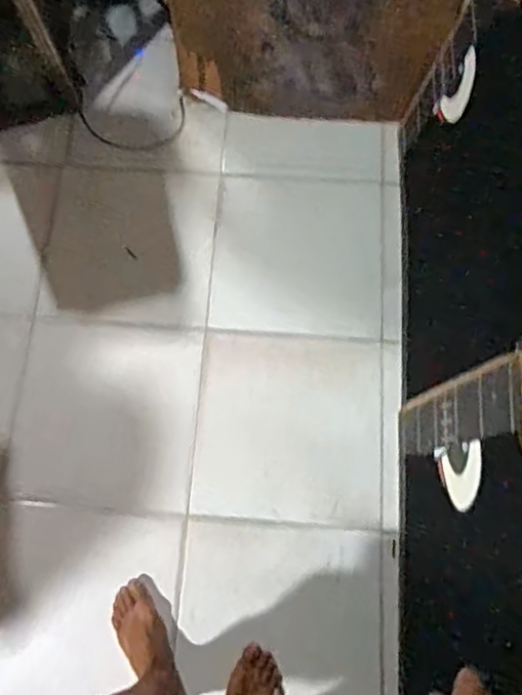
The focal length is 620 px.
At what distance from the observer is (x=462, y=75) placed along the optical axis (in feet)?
3.868

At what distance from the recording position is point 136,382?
4.675 feet

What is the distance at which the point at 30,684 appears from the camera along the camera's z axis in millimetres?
1272

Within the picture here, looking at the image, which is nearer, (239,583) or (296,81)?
(239,583)

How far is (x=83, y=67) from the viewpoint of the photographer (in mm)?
1712

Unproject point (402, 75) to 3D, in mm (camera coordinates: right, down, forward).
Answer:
(332, -645, 1428)

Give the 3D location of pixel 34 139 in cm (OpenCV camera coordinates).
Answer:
(-59.0, -54.1, 155.5)

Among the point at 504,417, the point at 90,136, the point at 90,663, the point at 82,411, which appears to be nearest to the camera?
the point at 504,417

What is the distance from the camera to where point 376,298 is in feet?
4.854

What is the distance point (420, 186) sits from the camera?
1363 millimetres

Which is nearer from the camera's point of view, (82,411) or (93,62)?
(82,411)

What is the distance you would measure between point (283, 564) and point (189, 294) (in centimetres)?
62.6

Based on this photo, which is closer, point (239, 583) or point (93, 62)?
point (239, 583)

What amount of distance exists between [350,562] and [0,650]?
72.2cm

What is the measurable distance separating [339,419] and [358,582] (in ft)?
1.073

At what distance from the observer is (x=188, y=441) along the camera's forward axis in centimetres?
139.9

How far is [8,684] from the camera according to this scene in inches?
50.24

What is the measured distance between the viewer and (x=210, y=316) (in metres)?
1.455

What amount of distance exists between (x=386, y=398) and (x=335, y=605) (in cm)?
43.6

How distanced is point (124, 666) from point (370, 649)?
0.481m

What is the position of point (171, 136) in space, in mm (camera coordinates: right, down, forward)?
(-230, -542, 1545)

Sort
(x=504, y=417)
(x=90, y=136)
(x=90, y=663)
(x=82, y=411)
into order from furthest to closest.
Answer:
1. (x=90, y=136)
2. (x=82, y=411)
3. (x=90, y=663)
4. (x=504, y=417)

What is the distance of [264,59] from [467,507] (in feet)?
3.541
